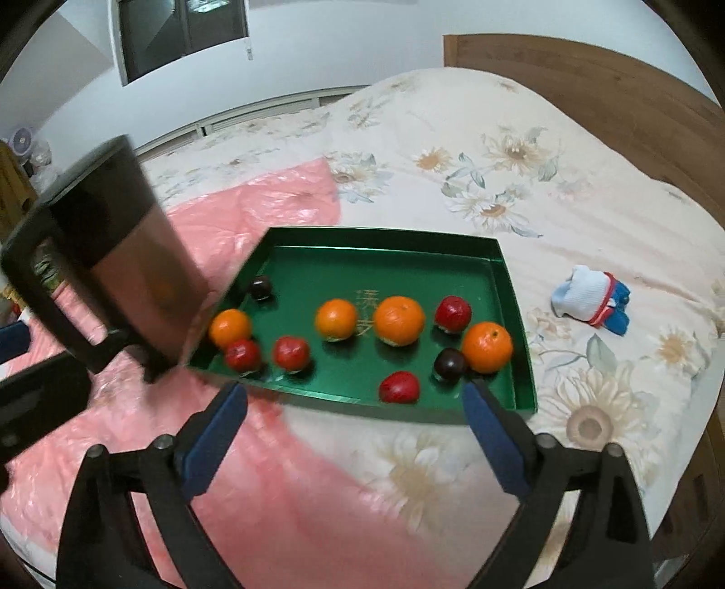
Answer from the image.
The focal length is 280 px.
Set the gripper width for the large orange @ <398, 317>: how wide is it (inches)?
Close to 1.8 inches.

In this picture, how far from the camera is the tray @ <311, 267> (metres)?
Estimated at 0.335 metres.

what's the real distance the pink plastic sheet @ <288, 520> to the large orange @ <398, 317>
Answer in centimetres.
That's roughly 18.1 centimetres.

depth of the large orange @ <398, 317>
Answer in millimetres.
Maybe 232 millimetres.

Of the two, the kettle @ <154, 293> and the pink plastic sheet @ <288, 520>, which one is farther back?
Farther: the kettle

